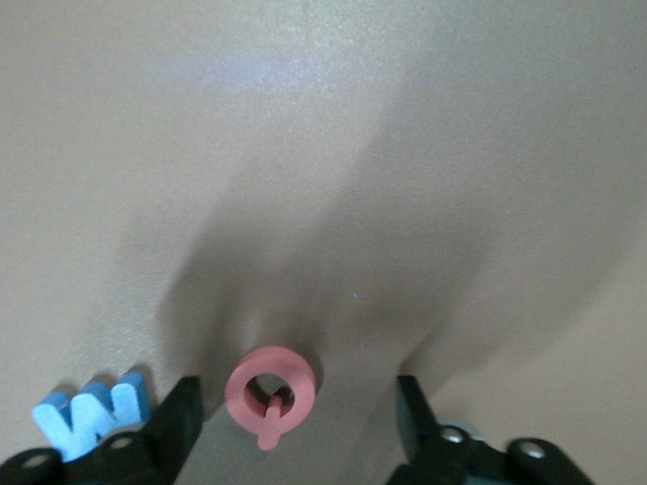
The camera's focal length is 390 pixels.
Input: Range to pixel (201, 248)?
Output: 13.7 cm
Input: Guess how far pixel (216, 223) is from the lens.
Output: 13.5 cm
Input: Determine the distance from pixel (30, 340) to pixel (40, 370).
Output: 1.2 cm
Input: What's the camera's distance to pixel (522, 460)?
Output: 9.6 cm
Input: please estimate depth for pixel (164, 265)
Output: 13.8 cm
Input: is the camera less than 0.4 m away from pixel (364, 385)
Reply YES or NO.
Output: YES
